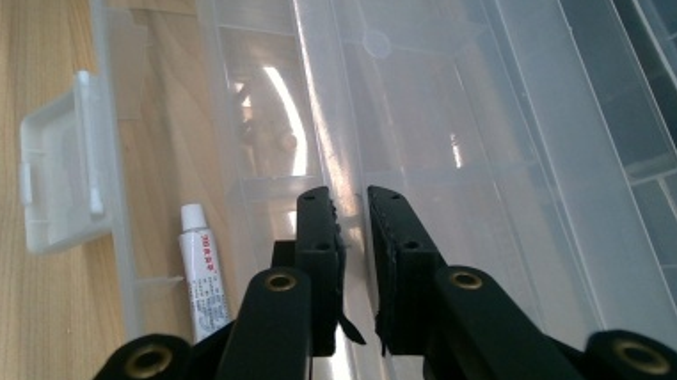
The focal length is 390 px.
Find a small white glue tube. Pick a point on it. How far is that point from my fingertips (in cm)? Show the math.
Where the fingertips would meet: at (346, 214), depth ≈ 11.2 cm
Small white glue tube: at (210, 315), depth ≈ 22.3 cm
Ahead = object depth − fingertip depth = 22.3 − 11.2 = 11.1 cm
Right of the fingertips ≈ -6.9 cm
Down from the fingertips ≈ 6.5 cm
Straight-line distance = √(ahead² + right² + down²) = √(11.1² + (-6.9)² + 6.5²) = 14.6 cm
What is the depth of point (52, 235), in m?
0.165
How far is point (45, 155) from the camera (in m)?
0.182
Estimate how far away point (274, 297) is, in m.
0.067
